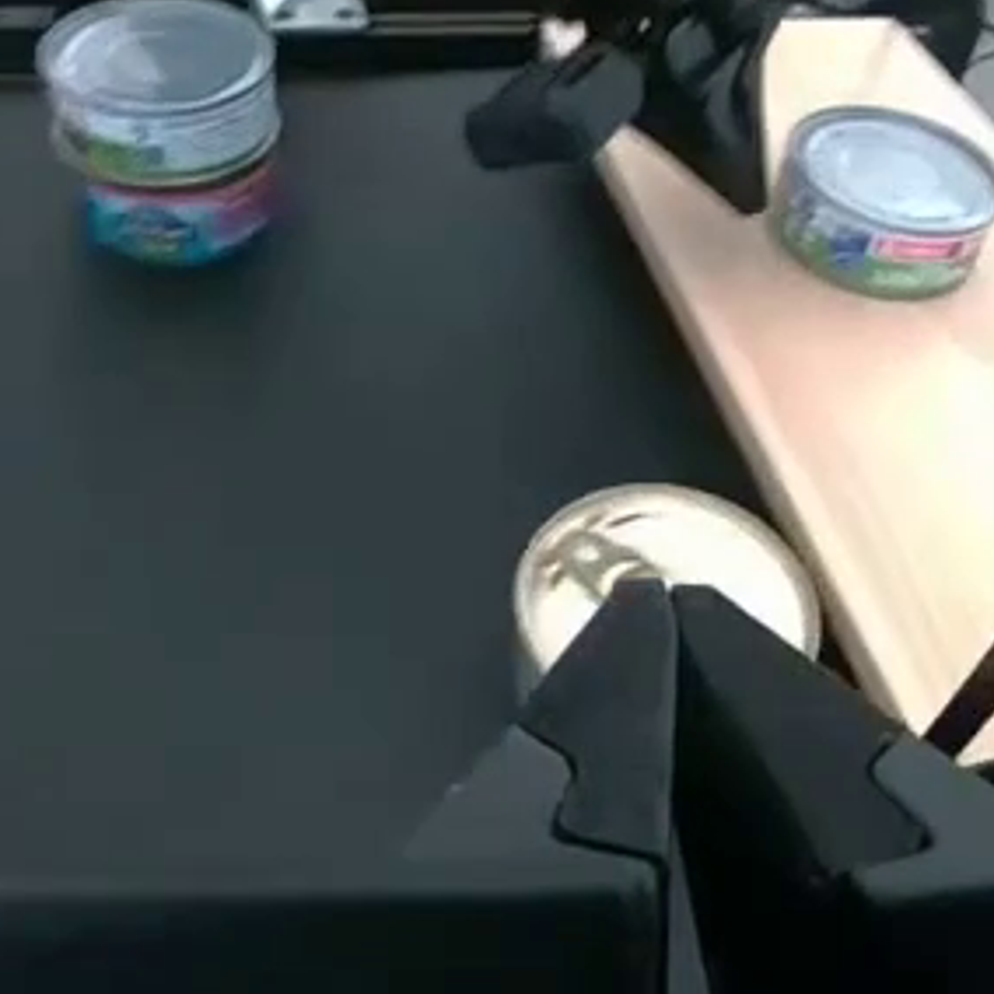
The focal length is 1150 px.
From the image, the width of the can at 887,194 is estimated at 3.1 inches.
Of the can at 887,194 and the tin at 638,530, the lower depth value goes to the tin.
